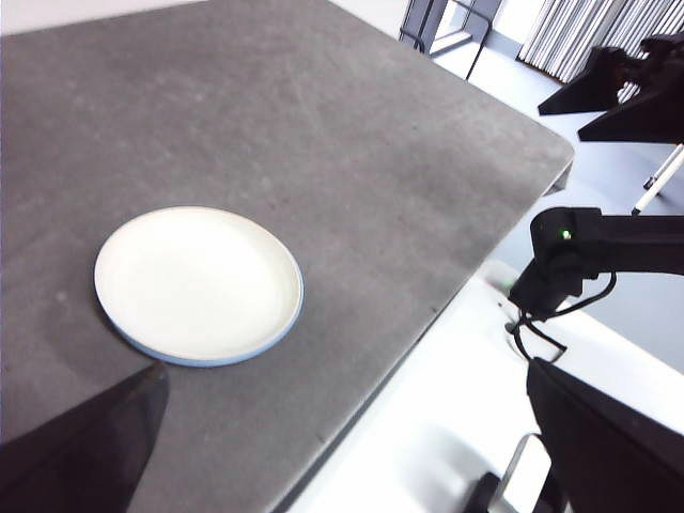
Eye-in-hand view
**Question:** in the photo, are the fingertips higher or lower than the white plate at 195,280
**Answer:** In the photo, the fingertips appear lower than the white plate at 195,280.

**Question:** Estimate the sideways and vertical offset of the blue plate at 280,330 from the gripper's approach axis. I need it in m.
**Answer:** Move 0.074 m to the left and 0.179 m down.

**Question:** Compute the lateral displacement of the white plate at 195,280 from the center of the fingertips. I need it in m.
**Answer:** That's 0.171 m to the left.

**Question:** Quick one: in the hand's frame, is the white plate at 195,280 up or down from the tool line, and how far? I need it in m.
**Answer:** Move 0.139 m down.

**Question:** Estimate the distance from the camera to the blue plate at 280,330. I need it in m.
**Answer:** Estimated at 0.507 m.

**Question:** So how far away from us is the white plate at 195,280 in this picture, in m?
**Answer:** That's 0.532 m.

